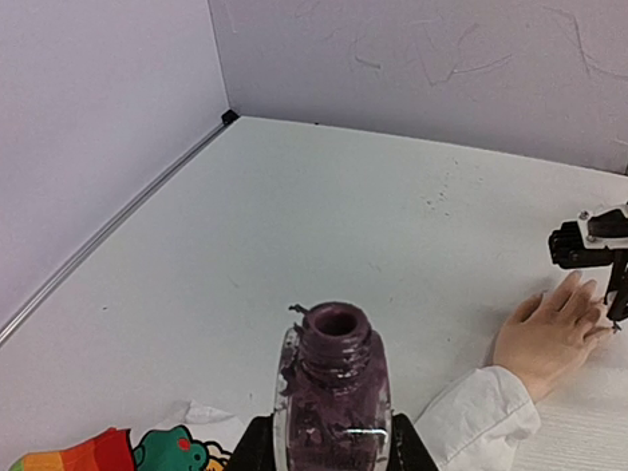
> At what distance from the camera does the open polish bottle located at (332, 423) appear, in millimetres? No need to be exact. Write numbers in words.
seventy-six millimetres
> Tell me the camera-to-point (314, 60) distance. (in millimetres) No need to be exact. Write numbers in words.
seven hundred forty-five millimetres
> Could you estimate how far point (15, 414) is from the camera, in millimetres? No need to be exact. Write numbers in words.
four hundred five millimetres
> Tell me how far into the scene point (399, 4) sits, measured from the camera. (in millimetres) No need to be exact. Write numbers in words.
six hundred fifteen millimetres
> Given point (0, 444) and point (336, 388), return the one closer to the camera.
point (336, 388)
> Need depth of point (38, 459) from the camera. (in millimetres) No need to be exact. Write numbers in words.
three hundred twenty-eight millimetres
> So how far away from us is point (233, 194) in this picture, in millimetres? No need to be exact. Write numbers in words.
six hundred fifty-seven millimetres
